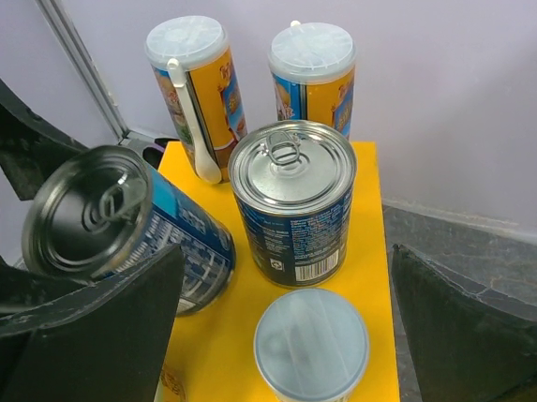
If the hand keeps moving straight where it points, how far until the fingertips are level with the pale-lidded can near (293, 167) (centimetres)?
10.0 cm
